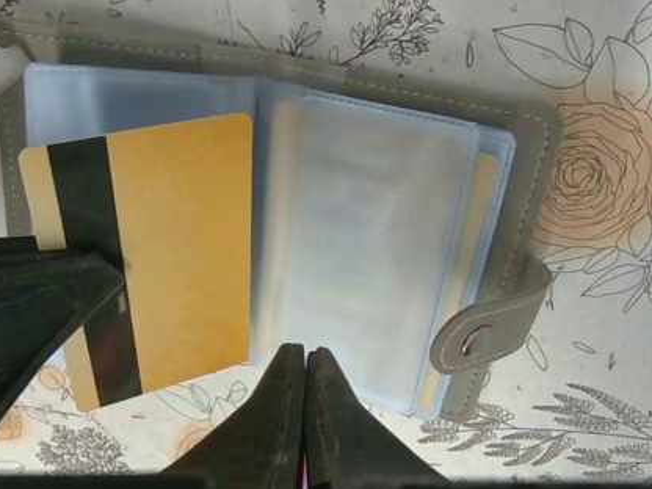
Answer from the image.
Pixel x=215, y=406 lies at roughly 9.9 in from the camera.
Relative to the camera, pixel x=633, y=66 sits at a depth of 6.8 in.
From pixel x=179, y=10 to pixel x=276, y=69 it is 1.3 in.
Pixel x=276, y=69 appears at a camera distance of 7.7 in.
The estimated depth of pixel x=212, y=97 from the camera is 7.3 in.
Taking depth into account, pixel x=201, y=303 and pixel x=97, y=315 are 1.1 in apart.
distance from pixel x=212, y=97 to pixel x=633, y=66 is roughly 4.3 in
